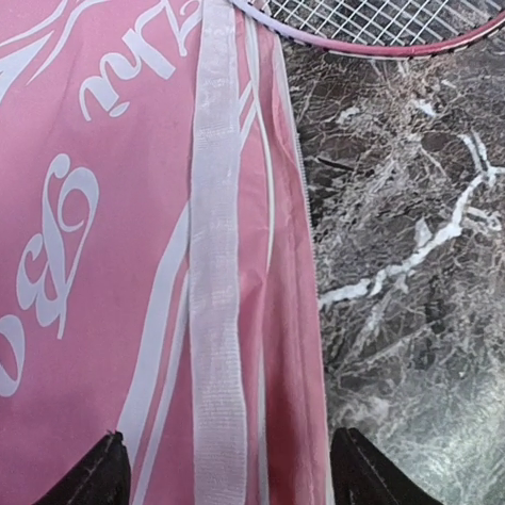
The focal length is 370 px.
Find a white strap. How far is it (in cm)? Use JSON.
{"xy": [218, 404], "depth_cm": 12.5}
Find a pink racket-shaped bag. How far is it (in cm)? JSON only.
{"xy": [131, 281], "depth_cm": 14.1}
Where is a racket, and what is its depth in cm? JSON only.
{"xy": [377, 29], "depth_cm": 18.4}
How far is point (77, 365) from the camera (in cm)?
13.7
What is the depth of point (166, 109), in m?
0.160
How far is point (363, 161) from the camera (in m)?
0.155
